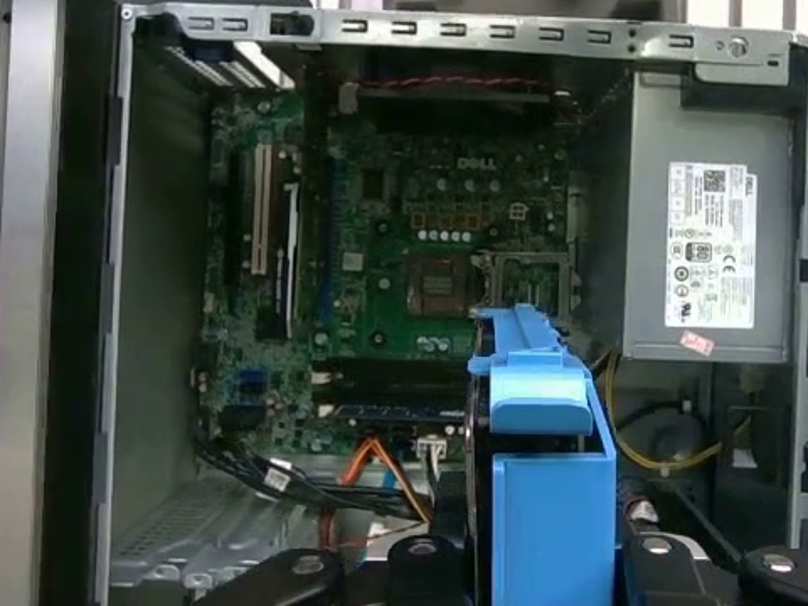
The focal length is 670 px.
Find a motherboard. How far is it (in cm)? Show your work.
Position in the image: (362, 238)
Endpoints: (207, 267), (571, 290)
Size in the image = √((571 - 207)² + (290 - 267)²) = 365 px
Physical size ≈ 24.3 cm
Depth = focal length × physical size / size in the image = 670 × 24.3 / 365 = 44.6 cm
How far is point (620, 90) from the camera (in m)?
0.344
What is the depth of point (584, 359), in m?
0.456
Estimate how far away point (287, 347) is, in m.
0.448
